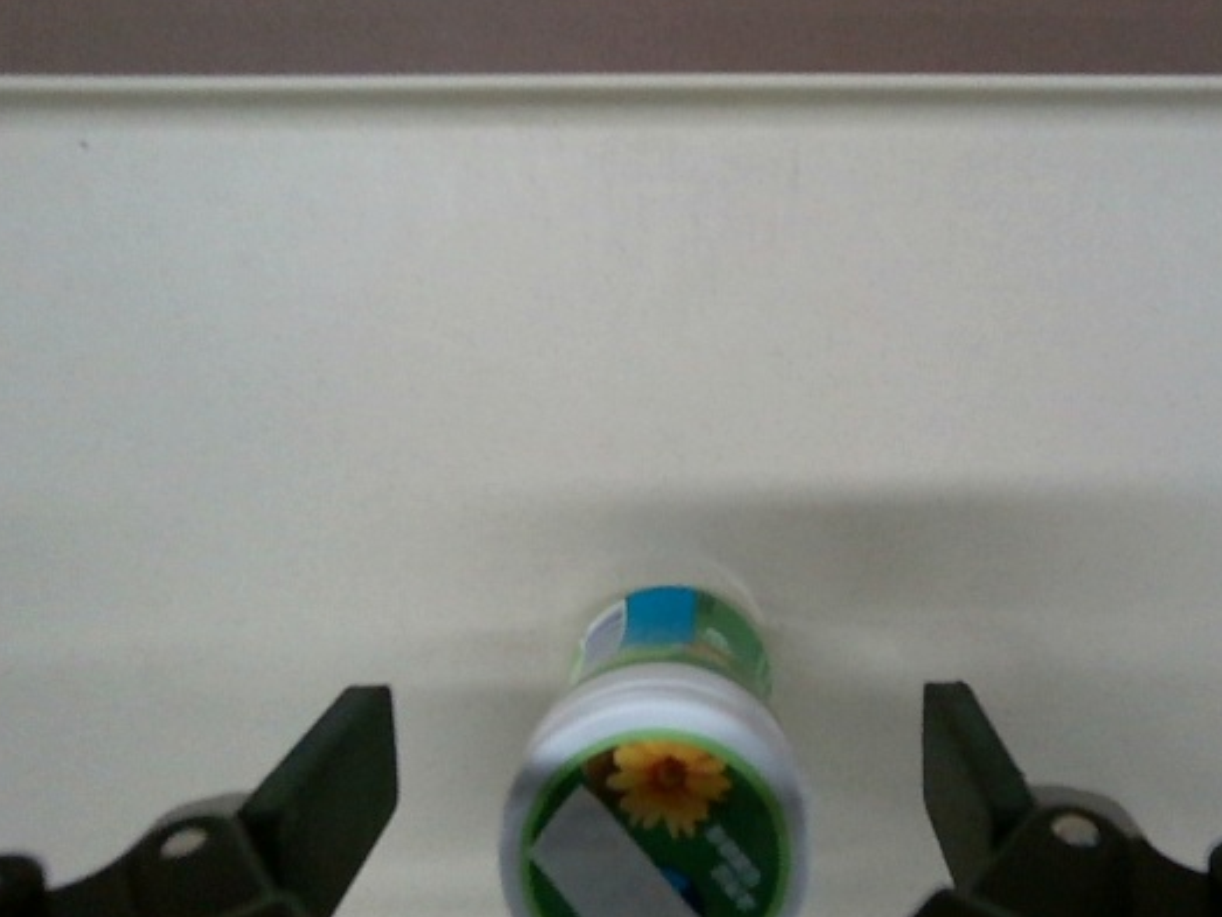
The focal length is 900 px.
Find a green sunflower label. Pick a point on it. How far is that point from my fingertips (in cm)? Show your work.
Where the fingertips would meet: pixel (663, 690), depth ≈ 15.5 cm
Green sunflower label: pixel (654, 836), depth ≈ 15.2 cm
Ahead = object depth - fingertip depth = 15.2 - 15.5 = -0.3 cm
Right of the fingertips ≈ -0.1 cm
Down from the fingertips ≈ 2.4 cm
Straight-line distance = √(ahead² + right² + down²) = √((-0.3)² + (-0.1)² + 2.4²) = 2.4 cm
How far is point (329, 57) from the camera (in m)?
0.232
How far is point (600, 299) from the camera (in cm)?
23.4
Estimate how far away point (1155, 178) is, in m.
0.236
